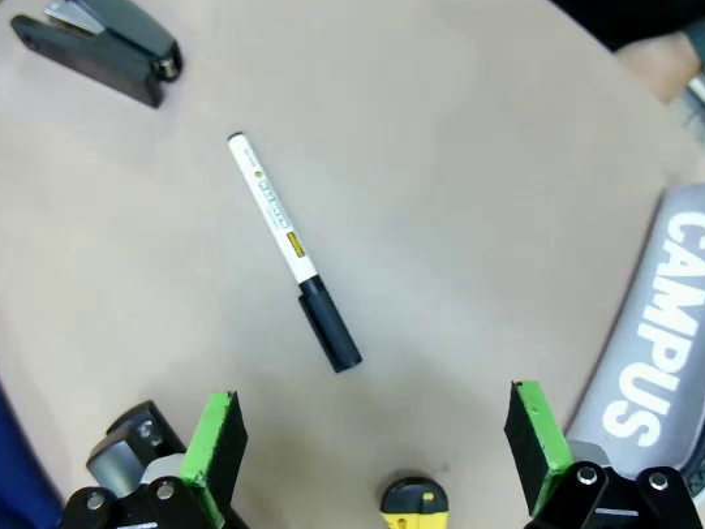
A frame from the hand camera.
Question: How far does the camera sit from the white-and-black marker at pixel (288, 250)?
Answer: Roughly 241 mm from the viewpoint.

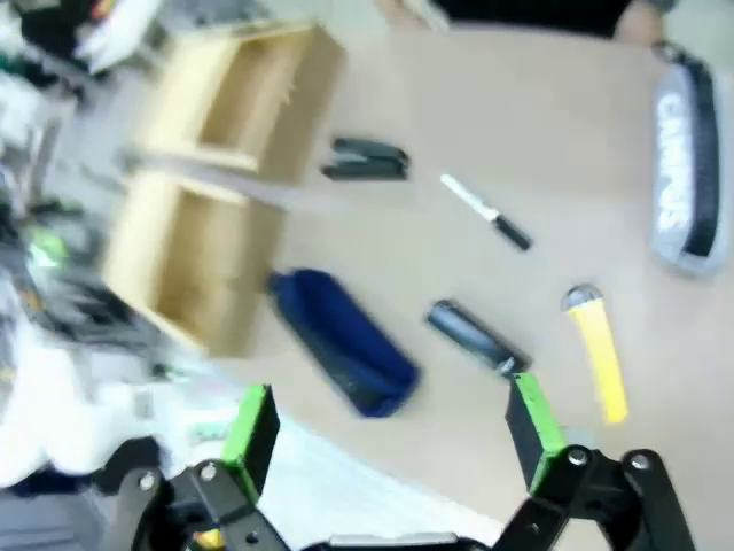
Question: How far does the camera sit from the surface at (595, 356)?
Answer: Roughly 381 mm from the viewpoint.

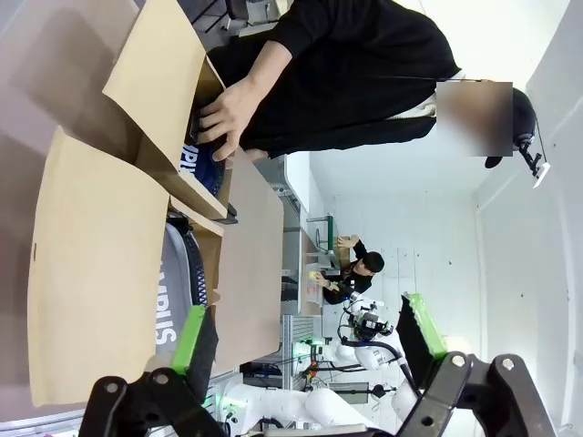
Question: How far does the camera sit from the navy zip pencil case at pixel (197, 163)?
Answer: Roughly 564 mm from the viewpoint.

